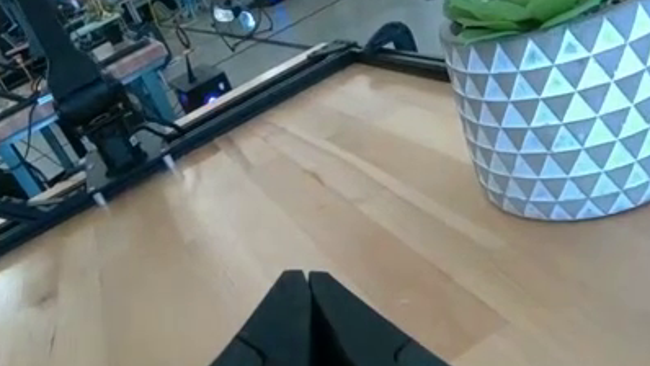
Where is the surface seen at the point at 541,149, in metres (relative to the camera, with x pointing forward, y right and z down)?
(0.328, 0.125, -0.019)

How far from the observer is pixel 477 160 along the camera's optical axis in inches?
14.94

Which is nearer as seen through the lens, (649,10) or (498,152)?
(649,10)

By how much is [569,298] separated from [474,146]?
0.385 feet

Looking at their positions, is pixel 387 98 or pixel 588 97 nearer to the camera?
pixel 588 97

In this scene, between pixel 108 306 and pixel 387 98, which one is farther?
pixel 387 98

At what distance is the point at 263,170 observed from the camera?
23.32 inches

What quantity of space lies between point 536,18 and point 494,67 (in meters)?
0.034

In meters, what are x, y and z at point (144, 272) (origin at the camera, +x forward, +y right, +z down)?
(0.490, -0.174, 0.085)

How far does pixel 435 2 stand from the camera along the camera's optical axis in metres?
3.810

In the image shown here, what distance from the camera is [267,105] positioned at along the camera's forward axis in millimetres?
773

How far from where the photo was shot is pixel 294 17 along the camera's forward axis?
4248 millimetres

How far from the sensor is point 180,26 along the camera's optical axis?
409.1 cm

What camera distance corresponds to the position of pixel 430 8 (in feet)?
12.241

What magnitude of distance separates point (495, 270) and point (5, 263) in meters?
0.596

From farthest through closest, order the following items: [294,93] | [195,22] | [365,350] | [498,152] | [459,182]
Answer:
[195,22] > [294,93] > [459,182] > [498,152] > [365,350]

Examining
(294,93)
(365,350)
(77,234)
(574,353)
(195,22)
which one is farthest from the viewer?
(195,22)

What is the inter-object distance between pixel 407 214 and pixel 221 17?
4.115m

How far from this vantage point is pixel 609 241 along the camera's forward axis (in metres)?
0.328

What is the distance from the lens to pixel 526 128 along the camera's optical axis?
325mm

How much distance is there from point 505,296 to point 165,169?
0.522 metres

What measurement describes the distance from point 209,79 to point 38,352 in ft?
8.490

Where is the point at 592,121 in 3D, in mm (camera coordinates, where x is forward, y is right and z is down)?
(311, 145, -33)
